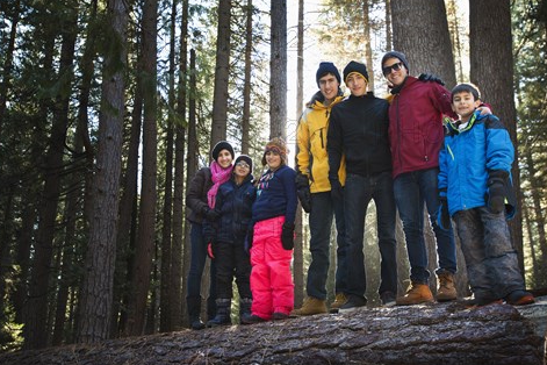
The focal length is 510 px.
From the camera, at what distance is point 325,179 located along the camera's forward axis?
568 centimetres

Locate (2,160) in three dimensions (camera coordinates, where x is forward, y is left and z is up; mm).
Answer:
(16586, 8971, 711)

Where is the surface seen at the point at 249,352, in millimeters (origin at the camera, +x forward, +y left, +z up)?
(3708, 177, -1222)

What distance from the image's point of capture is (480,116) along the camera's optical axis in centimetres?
427

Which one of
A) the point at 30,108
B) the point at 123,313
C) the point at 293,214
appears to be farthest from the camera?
the point at 123,313

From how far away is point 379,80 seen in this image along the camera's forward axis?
69.7 feet

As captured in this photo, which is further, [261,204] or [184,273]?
[184,273]

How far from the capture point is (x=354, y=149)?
5.35m

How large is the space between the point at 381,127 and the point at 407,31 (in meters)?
2.82

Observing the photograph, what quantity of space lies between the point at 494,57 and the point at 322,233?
12.2 ft

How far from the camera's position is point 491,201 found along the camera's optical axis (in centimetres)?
387

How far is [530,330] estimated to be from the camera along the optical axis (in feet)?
9.57

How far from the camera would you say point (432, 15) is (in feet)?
24.5

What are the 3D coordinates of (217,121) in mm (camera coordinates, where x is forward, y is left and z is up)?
(13214, 1458, 1594)

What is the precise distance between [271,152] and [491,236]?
9.57 feet

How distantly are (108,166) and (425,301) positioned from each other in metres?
4.84

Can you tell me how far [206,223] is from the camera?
6561 millimetres

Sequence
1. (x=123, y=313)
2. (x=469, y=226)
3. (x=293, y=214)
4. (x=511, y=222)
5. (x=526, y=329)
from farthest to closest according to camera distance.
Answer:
(x=123, y=313)
(x=511, y=222)
(x=293, y=214)
(x=469, y=226)
(x=526, y=329)

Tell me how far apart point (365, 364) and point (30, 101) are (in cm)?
1171

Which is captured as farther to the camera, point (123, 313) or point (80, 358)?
point (123, 313)

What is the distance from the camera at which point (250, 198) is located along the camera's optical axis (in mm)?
6353

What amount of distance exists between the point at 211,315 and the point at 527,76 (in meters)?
20.8

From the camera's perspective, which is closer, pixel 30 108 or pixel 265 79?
pixel 30 108
